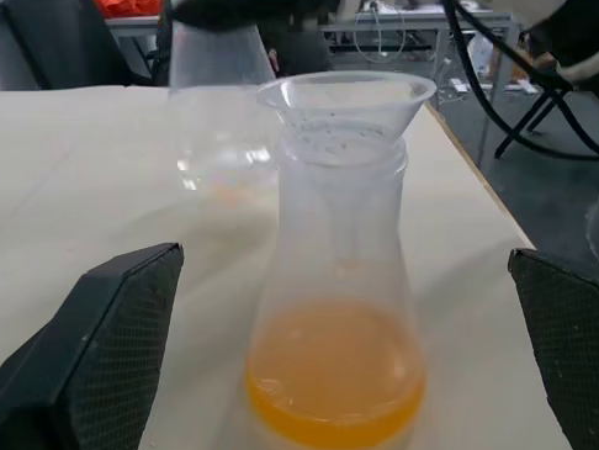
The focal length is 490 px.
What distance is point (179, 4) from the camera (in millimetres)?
258

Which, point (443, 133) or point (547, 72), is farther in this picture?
point (443, 133)

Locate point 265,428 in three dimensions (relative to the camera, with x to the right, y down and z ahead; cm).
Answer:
(-1.7, 10.0, 23.3)

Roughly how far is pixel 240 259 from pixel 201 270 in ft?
0.097

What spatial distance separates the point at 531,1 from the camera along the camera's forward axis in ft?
0.950

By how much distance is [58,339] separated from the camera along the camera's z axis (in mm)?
63

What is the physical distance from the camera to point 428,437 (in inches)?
8.93

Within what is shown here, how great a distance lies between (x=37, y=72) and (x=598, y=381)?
119.8cm

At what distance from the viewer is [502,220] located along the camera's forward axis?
1.296 ft

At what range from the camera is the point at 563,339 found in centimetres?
7.8

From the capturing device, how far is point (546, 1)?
288 millimetres

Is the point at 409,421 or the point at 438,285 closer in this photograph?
the point at 409,421

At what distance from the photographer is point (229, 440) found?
229mm

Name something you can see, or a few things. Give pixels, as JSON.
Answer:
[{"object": "bottle", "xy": [338, 302]}]

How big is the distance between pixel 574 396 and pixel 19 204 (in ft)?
1.682

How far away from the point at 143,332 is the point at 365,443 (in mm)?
179

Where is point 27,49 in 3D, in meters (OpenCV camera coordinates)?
(-0.575, -0.371, 1.018)
